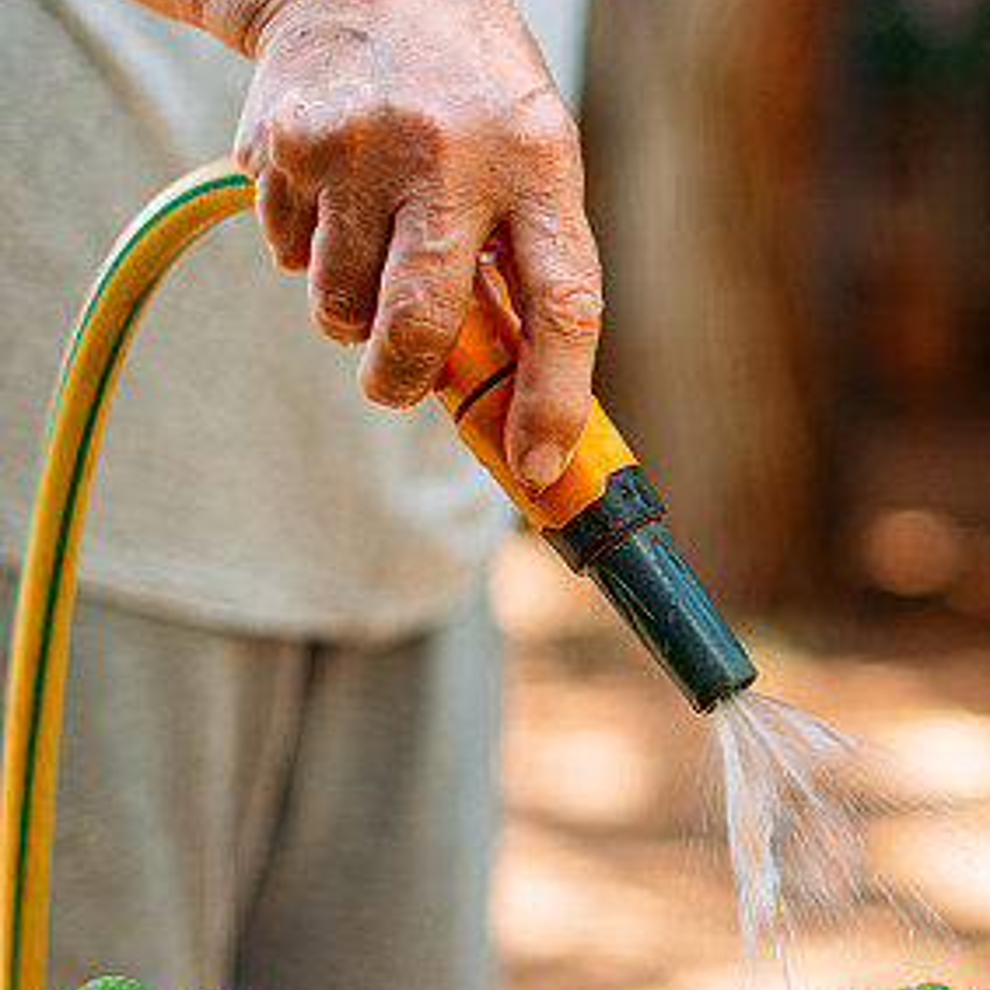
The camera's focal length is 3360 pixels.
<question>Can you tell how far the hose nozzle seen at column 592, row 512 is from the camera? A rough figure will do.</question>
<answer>51 centimeters</answer>
